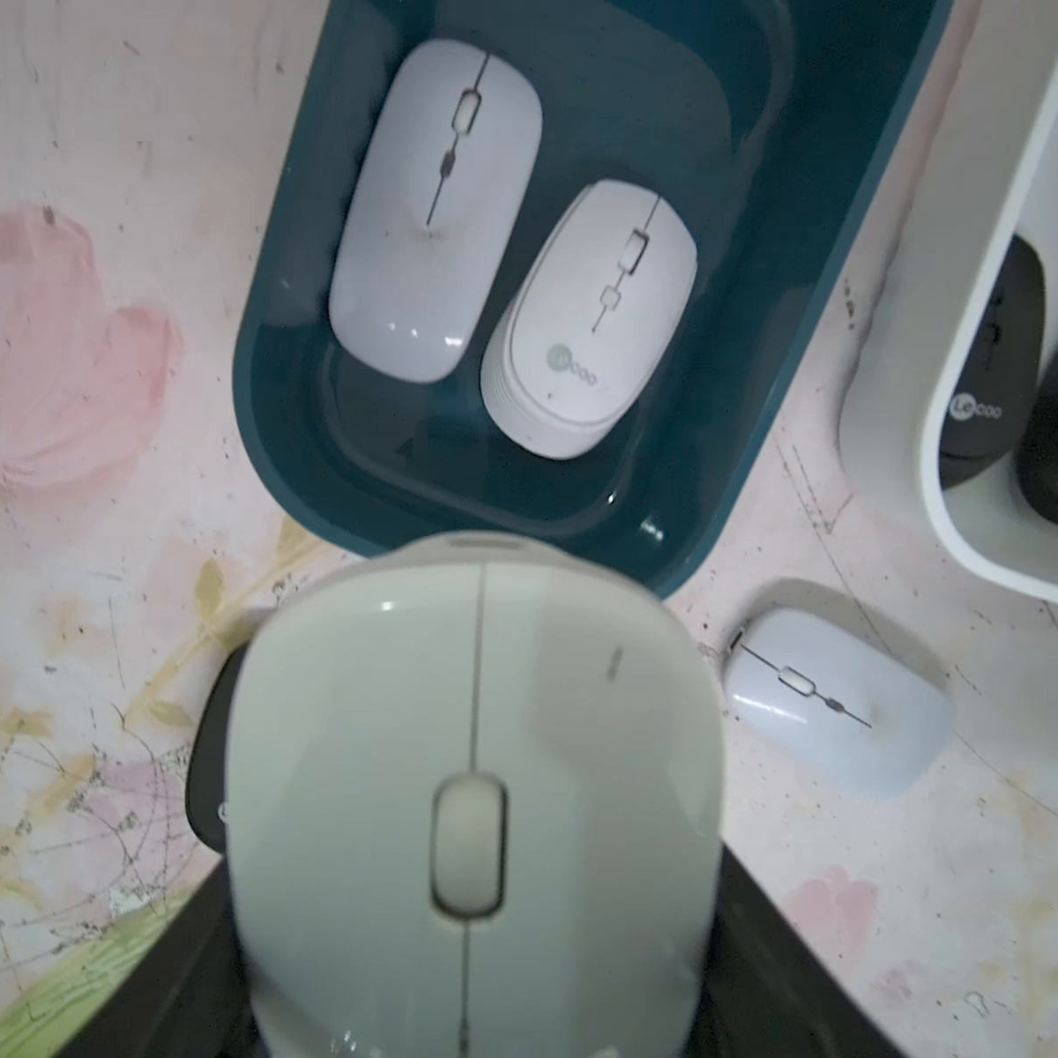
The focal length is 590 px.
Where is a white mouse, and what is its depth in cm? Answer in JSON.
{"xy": [445, 174], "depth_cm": 20.7}
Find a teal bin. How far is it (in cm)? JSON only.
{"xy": [740, 104], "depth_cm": 23.0}
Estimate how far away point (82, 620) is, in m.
0.261
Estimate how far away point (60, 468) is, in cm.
24.8
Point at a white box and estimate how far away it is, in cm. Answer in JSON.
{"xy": [1016, 148], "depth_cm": 17.9}
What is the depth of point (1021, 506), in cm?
25.9
